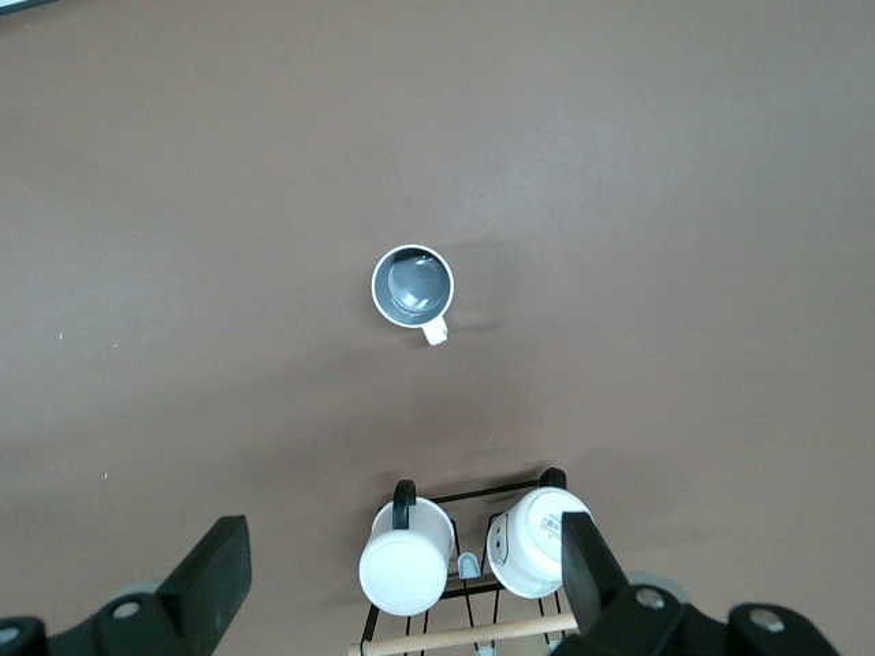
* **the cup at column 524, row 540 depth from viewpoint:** 50.5 cm
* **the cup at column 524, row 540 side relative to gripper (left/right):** Right
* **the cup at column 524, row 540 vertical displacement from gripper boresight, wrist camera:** Down 18.0 cm
